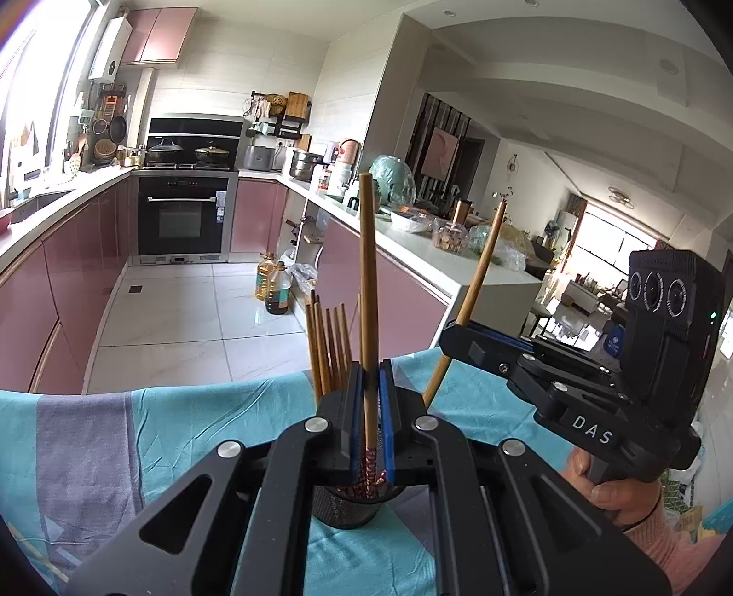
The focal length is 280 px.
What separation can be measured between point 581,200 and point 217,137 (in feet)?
24.231

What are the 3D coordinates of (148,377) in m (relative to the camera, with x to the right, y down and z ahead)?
(-1.049, 0.383, 1.023)

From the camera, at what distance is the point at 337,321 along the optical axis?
23.9 centimetres

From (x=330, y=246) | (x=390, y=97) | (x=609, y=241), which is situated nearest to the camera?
(x=330, y=246)

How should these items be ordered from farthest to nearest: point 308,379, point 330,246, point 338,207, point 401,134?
point 401,134
point 330,246
point 338,207
point 308,379

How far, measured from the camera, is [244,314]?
170.1 cm

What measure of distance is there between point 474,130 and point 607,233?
13.646ft

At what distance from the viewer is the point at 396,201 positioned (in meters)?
1.625

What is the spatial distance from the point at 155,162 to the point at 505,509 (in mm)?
2555

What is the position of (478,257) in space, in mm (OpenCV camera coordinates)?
(453, -163, 1075)

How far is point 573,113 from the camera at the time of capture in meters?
1.895

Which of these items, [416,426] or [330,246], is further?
[330,246]

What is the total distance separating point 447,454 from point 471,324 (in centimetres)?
9.9

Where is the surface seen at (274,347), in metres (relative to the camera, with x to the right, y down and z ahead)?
(-0.519, 0.278, 1.526)

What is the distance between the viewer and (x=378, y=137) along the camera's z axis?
1638 mm

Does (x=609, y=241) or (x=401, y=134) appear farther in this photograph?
(x=609, y=241)

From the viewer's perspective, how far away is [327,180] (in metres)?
1.756

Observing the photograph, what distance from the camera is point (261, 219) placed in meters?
2.196

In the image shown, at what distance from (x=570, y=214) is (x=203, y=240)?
725.3 centimetres

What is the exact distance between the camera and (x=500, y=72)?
1689 mm

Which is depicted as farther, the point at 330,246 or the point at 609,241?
the point at 609,241

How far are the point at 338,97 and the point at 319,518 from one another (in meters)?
2.470

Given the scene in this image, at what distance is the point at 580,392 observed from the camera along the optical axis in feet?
0.298
